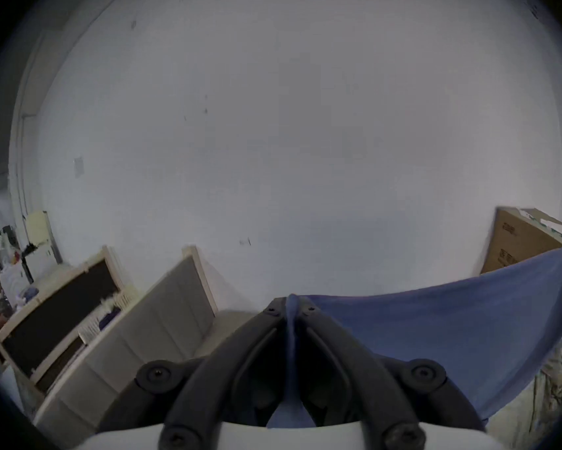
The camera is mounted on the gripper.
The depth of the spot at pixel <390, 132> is 53.0 cm.
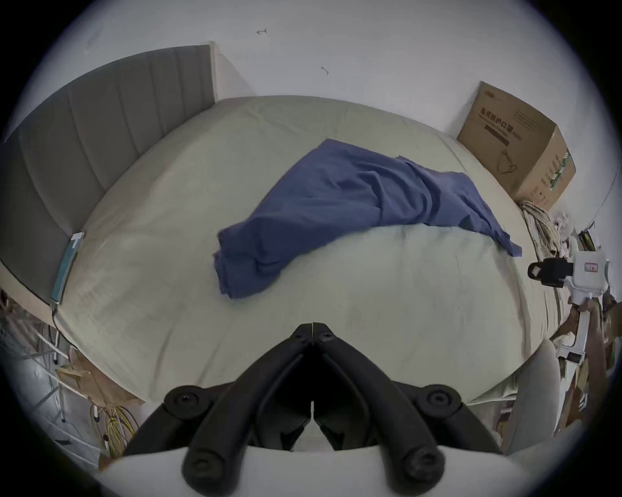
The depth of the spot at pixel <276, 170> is 30.3 cm.
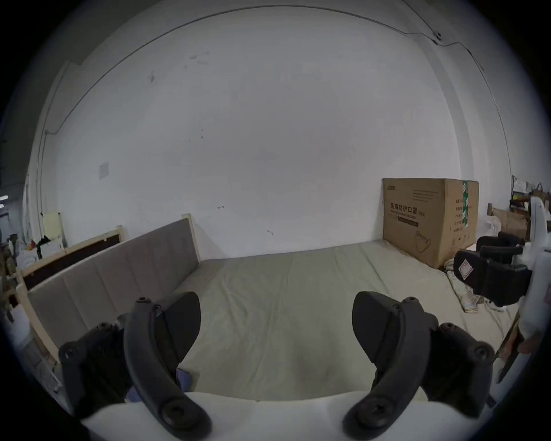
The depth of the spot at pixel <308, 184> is 109.5 cm.
